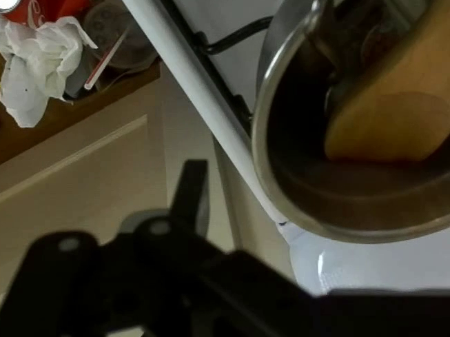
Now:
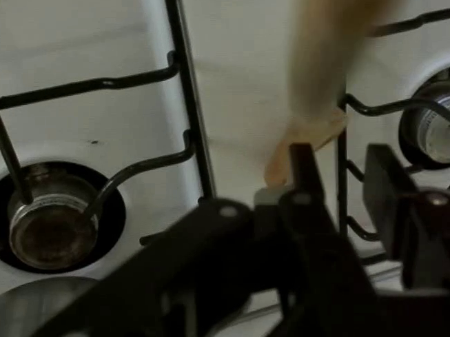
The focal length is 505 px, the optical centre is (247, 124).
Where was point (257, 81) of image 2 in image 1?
out of view
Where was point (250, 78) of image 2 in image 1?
out of view
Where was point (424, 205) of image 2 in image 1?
on the gripper
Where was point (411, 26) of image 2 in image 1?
out of view
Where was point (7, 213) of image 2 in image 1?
hidden
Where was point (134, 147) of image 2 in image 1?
out of view
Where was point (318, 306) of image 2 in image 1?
on the gripper
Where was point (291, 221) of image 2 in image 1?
on the gripper
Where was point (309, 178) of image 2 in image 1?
on the gripper
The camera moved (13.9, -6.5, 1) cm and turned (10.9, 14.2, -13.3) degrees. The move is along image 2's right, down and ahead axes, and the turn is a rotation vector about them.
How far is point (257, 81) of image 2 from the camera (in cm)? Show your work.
Match in image 1: out of view, so can't triangulate
Depth by eye ≈ 34.2 cm
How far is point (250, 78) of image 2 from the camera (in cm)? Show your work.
Match in image 1: out of view, so can't triangulate
Depth by eye ≈ 33.9 cm
